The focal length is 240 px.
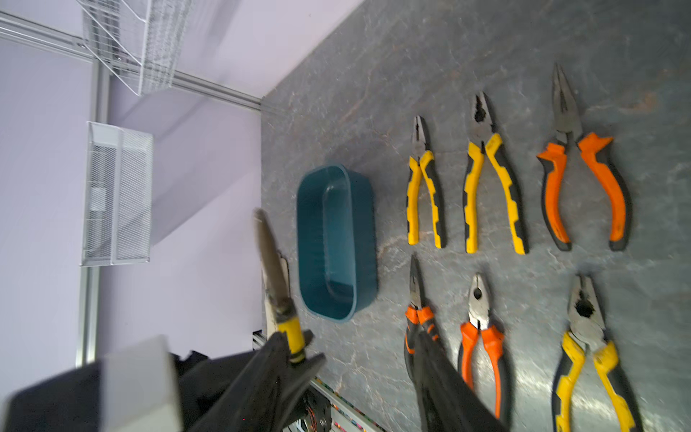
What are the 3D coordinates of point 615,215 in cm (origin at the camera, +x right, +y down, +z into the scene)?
(22.7, 0.4, 20.5)

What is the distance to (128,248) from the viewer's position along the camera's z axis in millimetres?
504

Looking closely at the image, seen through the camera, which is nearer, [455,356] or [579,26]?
[579,26]

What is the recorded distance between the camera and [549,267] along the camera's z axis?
0.809 feet

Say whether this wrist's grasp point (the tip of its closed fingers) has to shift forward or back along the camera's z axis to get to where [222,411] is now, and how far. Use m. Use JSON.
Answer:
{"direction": "back", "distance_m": 0.036}

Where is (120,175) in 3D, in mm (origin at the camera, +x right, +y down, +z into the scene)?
(-471, -66, 501)

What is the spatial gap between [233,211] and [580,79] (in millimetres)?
810

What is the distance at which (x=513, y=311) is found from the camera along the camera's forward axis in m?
0.27

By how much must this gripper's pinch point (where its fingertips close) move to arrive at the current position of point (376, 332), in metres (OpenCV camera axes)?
(0.050, 0.143, 0.315)

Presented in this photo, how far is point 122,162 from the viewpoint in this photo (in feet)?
1.67

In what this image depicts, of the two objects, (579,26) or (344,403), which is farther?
(344,403)

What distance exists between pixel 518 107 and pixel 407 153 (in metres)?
0.14

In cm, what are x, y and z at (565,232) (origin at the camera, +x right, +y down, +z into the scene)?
(21.4, 2.1, 23.7)

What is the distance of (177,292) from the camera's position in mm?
671

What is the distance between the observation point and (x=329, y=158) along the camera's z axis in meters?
0.52

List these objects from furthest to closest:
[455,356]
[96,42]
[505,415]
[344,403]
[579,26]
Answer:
1. [96,42]
2. [344,403]
3. [455,356]
4. [505,415]
5. [579,26]

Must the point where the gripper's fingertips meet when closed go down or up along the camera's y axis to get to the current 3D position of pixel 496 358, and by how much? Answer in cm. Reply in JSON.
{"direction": "down", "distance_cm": 9.9}

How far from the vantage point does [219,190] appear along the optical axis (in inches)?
29.59

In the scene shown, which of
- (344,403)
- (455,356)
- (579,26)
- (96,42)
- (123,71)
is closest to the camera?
(579,26)

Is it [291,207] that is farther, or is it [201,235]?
[201,235]

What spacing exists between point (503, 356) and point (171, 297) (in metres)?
0.77

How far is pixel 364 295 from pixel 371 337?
94 mm

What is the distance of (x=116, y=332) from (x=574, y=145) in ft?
3.02

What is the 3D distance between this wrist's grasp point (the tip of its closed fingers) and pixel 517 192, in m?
0.25

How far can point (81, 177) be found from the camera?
562 millimetres

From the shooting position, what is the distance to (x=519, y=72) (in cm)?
26.9

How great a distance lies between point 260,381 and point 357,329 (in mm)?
407
